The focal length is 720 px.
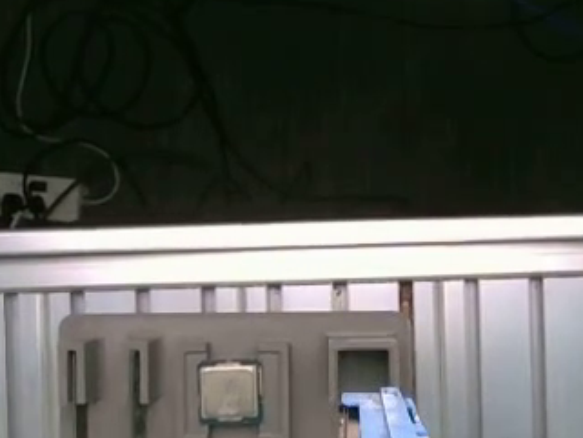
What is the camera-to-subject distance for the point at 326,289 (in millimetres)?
431

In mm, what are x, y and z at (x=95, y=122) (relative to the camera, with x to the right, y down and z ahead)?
(-339, -165, 1301)

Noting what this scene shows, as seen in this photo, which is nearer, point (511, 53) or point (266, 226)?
point (266, 226)

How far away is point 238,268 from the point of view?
0.44 m

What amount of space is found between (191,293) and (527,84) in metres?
0.99

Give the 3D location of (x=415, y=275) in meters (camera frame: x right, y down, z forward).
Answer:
(0.075, 0.034, 0.429)

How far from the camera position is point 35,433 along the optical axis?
1.431 feet

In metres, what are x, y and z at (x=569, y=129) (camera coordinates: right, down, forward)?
(0.494, -0.159, 1.252)

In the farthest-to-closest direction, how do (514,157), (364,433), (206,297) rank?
(514,157) > (206,297) > (364,433)

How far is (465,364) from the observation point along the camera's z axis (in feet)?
1.39

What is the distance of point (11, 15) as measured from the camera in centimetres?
133.1

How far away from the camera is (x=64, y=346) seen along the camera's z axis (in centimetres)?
41.0

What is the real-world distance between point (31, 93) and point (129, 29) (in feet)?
0.67

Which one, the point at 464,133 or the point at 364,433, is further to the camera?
the point at 464,133

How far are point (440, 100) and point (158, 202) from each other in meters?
0.52

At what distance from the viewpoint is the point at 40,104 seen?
4.303ft

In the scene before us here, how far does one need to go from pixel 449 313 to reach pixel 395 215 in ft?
2.74

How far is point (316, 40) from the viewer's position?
1286 mm

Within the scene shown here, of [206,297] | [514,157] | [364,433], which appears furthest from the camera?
[514,157]

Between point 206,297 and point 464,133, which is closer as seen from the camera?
point 206,297

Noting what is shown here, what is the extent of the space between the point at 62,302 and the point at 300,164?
2.807 ft

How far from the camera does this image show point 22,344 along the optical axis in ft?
1.45

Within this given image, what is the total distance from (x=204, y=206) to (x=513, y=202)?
54.2 cm
